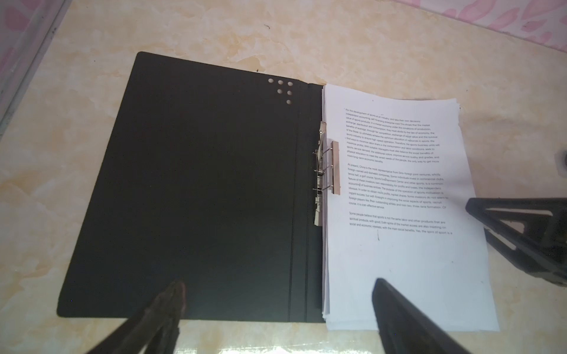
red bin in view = False.
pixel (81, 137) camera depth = 0.239 metres.
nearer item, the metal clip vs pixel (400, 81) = The metal clip.
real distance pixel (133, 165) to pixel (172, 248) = 0.105 metres.
